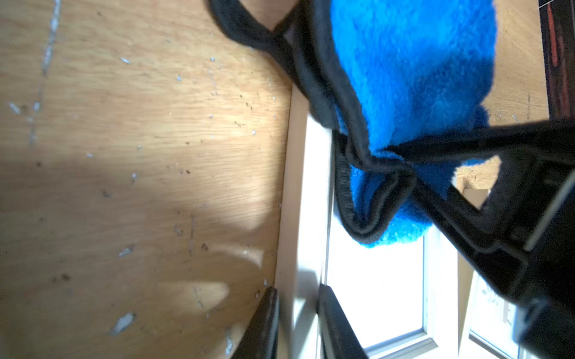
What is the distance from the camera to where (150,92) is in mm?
82

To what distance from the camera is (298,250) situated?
0.090 meters

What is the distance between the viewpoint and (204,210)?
0.090 meters

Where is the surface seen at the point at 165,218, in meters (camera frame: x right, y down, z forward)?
(-0.052, 0.015, 0.083)

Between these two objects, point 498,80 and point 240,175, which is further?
point 498,80

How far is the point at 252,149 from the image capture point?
0.332 ft

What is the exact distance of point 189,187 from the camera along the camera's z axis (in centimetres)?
8.7

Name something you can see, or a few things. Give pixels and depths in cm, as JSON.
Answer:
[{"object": "cloth", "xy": [404, 77], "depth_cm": 8.8}]

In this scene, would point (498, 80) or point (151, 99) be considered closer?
point (151, 99)

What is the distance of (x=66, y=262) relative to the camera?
6.9cm

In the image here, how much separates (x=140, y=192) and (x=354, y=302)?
12.2cm

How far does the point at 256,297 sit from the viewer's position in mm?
100

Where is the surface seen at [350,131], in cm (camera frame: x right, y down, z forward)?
(2.6, -2.0, 8.9)

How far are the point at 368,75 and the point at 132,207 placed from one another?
0.355 ft

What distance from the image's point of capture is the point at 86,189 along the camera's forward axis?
0.237ft

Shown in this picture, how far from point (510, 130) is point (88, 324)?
0.170 metres

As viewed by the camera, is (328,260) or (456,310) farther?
(456,310)

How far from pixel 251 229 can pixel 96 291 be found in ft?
0.194
